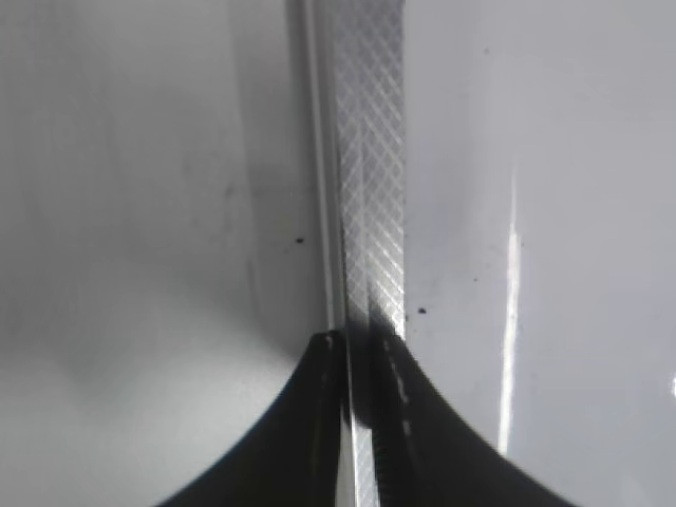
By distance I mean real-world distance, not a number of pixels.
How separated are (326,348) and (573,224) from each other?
0.242 feet

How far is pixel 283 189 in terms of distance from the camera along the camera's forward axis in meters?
0.113

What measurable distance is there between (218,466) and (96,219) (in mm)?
57

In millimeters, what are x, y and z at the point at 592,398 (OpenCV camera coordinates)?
(77, 49, 159)

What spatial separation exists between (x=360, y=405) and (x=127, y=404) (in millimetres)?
53

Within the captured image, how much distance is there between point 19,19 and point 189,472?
0.339ft

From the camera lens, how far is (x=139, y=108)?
0.100 m

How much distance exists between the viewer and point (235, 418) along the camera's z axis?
0.127 meters

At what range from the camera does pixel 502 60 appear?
0.380 feet

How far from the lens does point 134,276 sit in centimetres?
10.9

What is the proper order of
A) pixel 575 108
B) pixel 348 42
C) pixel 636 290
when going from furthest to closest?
pixel 636 290 → pixel 575 108 → pixel 348 42

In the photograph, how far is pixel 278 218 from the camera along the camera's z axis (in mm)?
115

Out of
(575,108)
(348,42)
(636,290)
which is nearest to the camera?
(348,42)

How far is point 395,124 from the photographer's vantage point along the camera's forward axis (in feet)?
0.367

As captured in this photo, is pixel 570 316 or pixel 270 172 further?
pixel 570 316

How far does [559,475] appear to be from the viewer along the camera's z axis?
0.165 meters

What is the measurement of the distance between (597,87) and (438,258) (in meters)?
0.056

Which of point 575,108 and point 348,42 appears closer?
point 348,42

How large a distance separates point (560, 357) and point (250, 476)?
11.1cm

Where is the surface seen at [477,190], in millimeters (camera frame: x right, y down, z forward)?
(33, -11, 124)

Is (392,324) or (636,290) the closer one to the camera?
(392,324)

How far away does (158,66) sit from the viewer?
0.323ft

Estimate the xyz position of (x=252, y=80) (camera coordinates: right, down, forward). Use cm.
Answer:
(-1.7, -3.1, 10.4)
